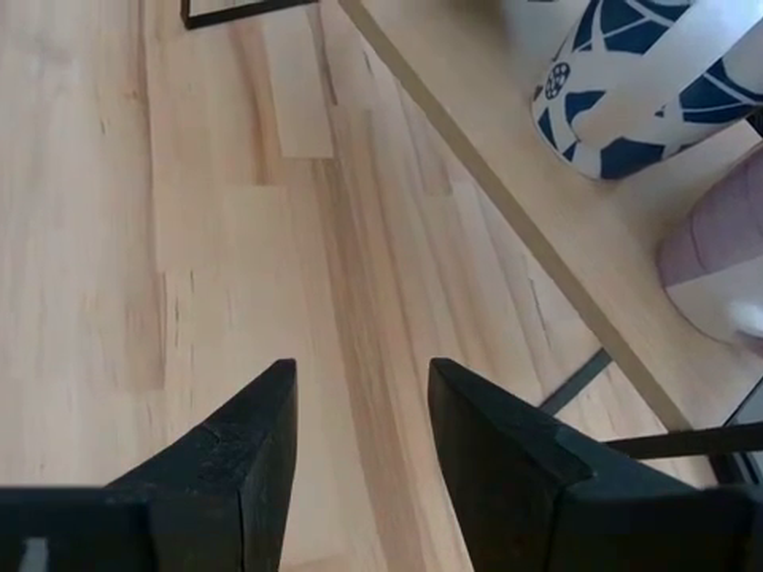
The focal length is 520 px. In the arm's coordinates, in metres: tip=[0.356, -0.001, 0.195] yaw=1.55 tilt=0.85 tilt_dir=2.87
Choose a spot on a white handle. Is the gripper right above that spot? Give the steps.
White handle: at (708, 26)
Spot straight below the gripper: (243, 478)
Error right in the picture: about 0.104 m
Error up in the picture: about 0.110 m
Picture right, in the arm's axes = (cos(yaw), sin(yaw)) = (cos(1.55), sin(1.55)) = (0.021, 1.000)
Picture up, in the arm's axes = (-sin(yaw), cos(yaw)) = (-1.000, 0.021)
Move = error right * picture right + error up * picture up = 0.104 * (0.021, 1.000) + 0.110 * (-1.000, 0.021) = (-0.108, 0.106) m
Target = tip + move = (0.356, -0.001) + (-0.108, 0.106) = (0.248, 0.105) m
Distance to move = sqrt((-0.108)^2 + 0.106^2) = 0.151 m
Lined up (within 0.02 m)? 0.151 >= 0.02, so no
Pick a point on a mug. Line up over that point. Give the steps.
Mug: at (668, 65)
Spot straight below the gripper: (243, 478)
Error right in the picture: about 0.104 m
Error up in the picture: about 0.109 m
Picture right, in the arm's axes = (cos(yaw), sin(yaw)) = (cos(1.55), sin(1.55)) = (0.021, 1.000)
Picture up, in the arm's axes = (-sin(yaw), cos(yaw)) = (-1.000, 0.021)
Move = error right * picture right + error up * picture up = 0.104 * (0.021, 1.000) + 0.109 * (-1.000, 0.021) = (-0.107, 0.106) m
Target = tip + move = (0.356, -0.001) + (-0.107, 0.106) = (0.249, 0.105) m
Distance to move = sqrt((-0.107)^2 + 0.106^2) = 0.151 m
Lined up before moving (within 0.02 m)? 0.151 >= 0.02, so no
